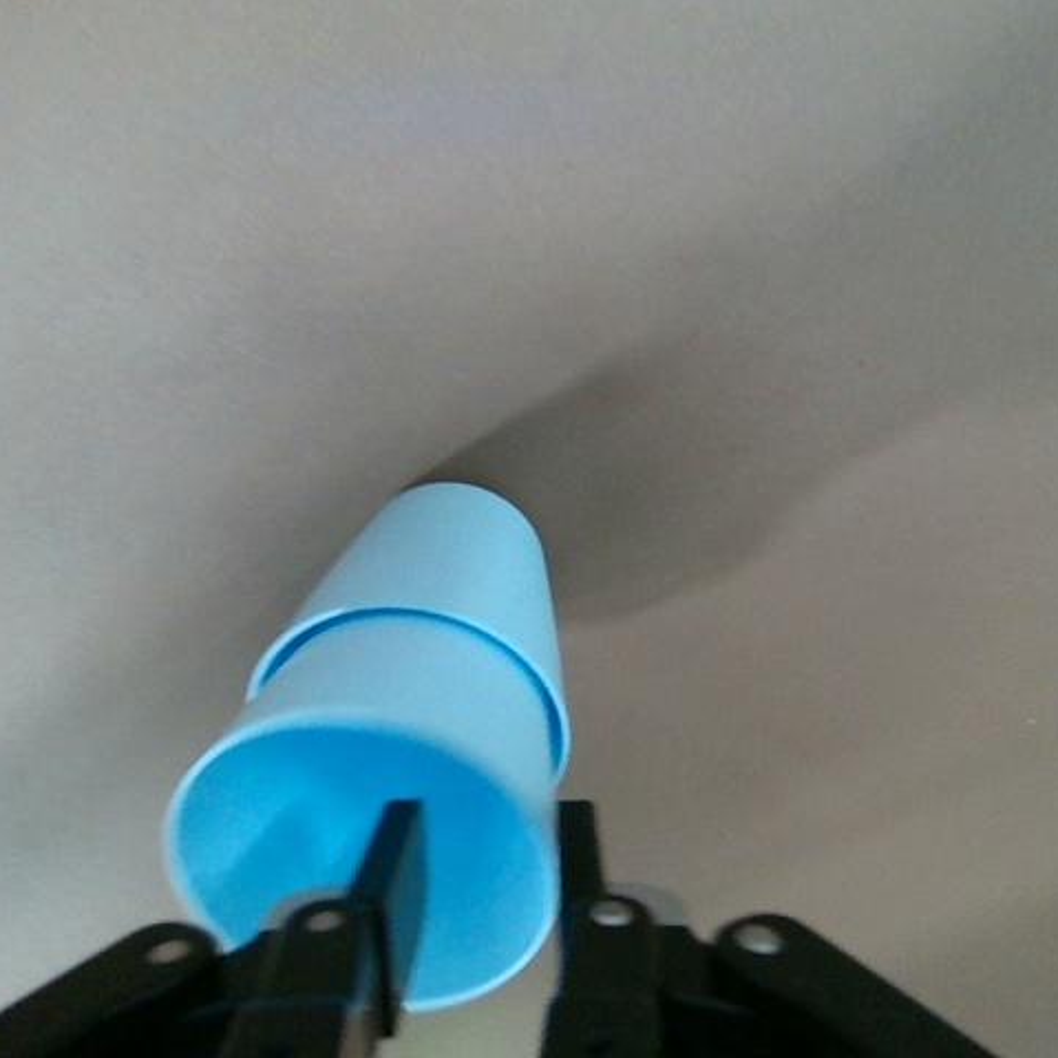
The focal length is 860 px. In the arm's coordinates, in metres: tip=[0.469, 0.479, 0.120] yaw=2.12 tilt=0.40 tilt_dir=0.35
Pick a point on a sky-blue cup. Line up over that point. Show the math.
Sky-blue cup: at (411, 681)
Where the gripper would land: (493, 826)
Offset right in the picture ~ -0.012 m
Offset up in the picture ~ 0.040 m
Picture right, in the arm's axes = (cos(yaw), sin(yaw)) = (cos(2.12), sin(2.12)) = (-0.522, 0.853)
Picture up, in the arm's axes = (-sin(yaw), cos(yaw)) = (-0.853, -0.522)
Move = offset right * picture right + offset up * picture up = -0.012 * (-0.522, 0.853) + 0.040 * (-0.853, -0.522) = (-0.028, -0.031) m
Goal = tip + move = (0.469, 0.479) + (-0.028, -0.031) = (0.441, 0.448) m
Distance to move = sqrt((-0.028)**2 + (-0.031)**2) = 0.042 m
Lined up to begin with (within 0.02 m)? 0.042 >= 0.02, so no
